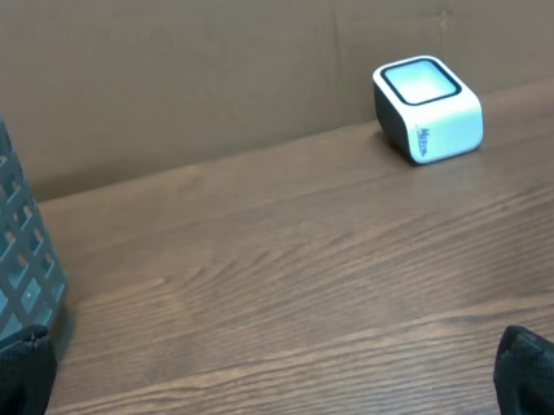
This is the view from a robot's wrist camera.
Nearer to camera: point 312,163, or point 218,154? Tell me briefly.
Checking point 312,163 against point 218,154, the one with less depth is point 312,163.
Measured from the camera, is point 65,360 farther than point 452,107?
No
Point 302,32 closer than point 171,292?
No
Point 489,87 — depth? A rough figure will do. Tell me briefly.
Point 489,87 is at a depth of 25 inches.
